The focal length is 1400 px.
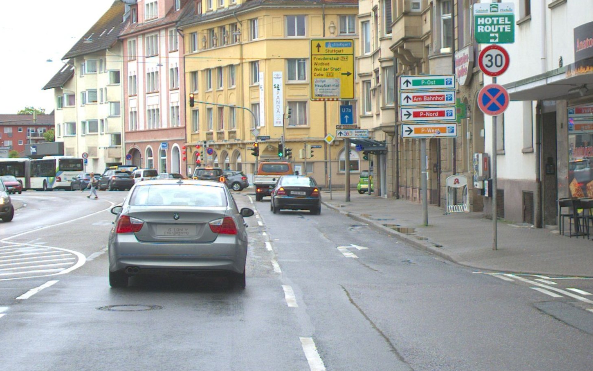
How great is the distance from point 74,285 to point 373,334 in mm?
6129

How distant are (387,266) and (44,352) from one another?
11.7m

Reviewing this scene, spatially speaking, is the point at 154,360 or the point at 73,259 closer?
the point at 154,360

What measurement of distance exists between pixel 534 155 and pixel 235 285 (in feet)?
65.9

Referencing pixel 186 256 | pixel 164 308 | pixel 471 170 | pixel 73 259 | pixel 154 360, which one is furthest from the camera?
pixel 471 170

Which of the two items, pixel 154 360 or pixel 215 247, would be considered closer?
pixel 154 360

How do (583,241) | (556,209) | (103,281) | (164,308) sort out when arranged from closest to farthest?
(164,308)
(103,281)
(583,241)
(556,209)

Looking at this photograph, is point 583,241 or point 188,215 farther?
point 583,241

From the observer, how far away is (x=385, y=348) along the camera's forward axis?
39.0ft

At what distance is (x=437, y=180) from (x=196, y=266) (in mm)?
41144

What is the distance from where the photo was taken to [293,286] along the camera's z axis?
18.1 metres

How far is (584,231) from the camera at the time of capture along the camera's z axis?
2849 cm

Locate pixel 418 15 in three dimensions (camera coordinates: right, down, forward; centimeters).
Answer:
(482, -667, 5537)

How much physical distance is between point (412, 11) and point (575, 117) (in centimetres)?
2703

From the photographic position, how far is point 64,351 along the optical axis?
1155 centimetres

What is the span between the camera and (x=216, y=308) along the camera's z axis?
16700 millimetres

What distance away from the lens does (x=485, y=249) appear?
26.3m

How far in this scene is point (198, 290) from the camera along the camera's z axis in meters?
17.0

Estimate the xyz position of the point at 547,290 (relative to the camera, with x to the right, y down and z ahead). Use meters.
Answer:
(3.24, 1.34, 18.03)

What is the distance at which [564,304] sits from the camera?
634 inches

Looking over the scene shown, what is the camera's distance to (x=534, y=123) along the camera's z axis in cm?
3588

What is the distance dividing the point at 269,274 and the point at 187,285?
12.1 ft

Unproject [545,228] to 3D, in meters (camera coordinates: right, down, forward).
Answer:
(5.78, 0.99, 32.56)
